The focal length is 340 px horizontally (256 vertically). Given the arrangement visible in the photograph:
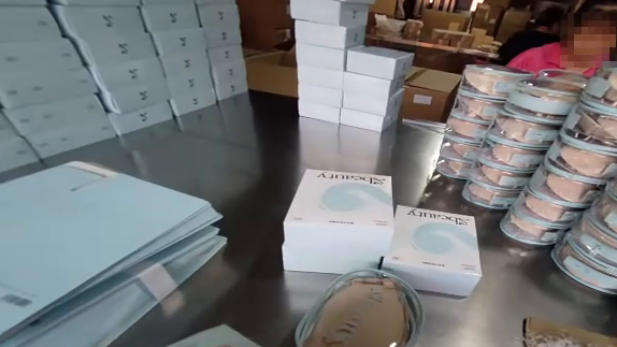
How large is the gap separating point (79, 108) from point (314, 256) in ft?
2.38

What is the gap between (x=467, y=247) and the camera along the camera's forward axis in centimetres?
45.2

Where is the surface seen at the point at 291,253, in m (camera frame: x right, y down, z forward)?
(-0.023, 0.147, 0.473)

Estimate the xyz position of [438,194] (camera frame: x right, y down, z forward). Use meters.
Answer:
(0.339, 0.067, 0.853)

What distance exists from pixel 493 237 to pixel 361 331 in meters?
0.49

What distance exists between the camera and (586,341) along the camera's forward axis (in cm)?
34.1

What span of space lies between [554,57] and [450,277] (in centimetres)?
123.9

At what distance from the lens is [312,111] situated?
3.851 feet

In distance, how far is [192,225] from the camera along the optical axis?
0.48 metres

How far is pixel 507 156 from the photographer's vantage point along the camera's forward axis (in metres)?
0.59

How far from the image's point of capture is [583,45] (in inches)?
42.64

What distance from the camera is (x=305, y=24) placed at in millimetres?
989

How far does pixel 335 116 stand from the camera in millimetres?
1138

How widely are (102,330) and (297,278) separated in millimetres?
228

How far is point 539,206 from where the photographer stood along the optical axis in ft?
1.68

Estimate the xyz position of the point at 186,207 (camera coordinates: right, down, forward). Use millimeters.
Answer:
(-152, 62, 487)
